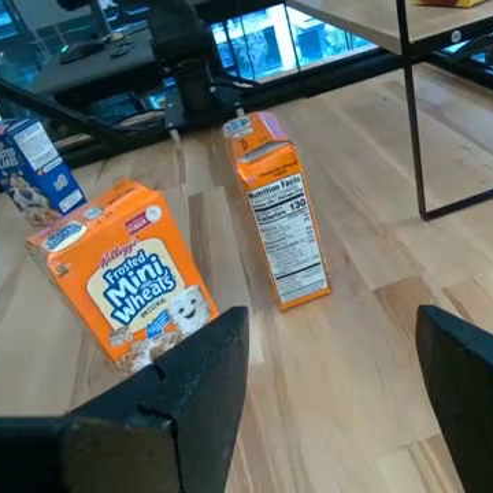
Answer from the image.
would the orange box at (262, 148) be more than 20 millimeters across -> yes
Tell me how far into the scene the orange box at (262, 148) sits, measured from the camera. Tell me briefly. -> The distance from the camera to the orange box at (262, 148) is 265 millimeters.
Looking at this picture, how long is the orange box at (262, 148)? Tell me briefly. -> From one end to the other, the orange box at (262, 148) is roughly 138 millimeters.
